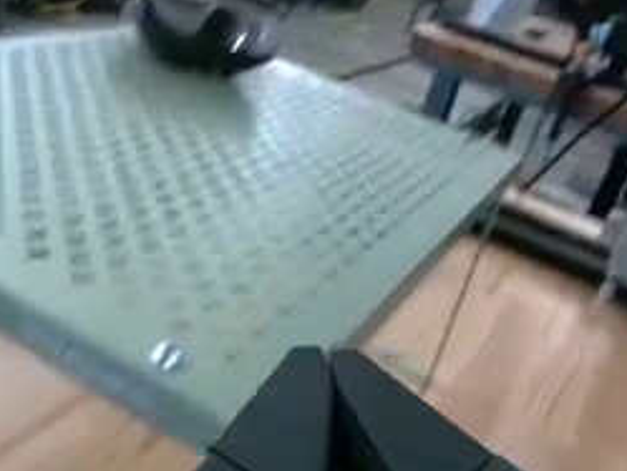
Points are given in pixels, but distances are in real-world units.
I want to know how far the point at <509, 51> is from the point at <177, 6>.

Roughly 1.360 m.

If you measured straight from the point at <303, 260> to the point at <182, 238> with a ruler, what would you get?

Around 0.039 m.

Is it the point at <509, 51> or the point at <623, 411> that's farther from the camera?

The point at <509, 51> is further.

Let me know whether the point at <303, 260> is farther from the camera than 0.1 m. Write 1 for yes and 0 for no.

1

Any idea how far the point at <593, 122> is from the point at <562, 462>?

1.206 m or so.

